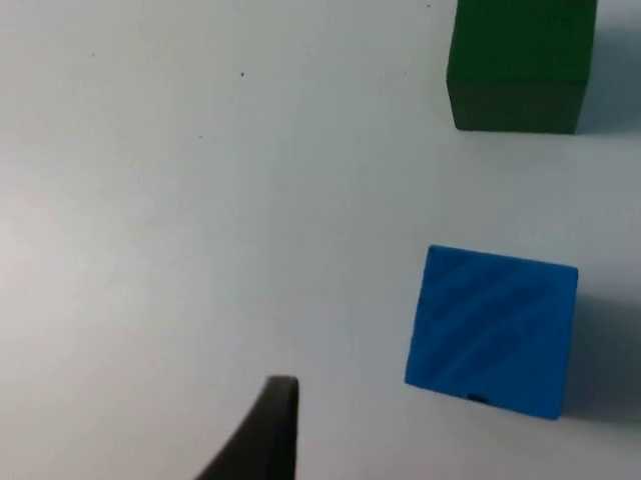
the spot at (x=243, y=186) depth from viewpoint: 29.9 cm.
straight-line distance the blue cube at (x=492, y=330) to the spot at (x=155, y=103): 21.9 cm.
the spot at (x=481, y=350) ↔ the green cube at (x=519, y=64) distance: 10.6 cm.
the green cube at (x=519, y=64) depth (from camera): 22.3 cm.
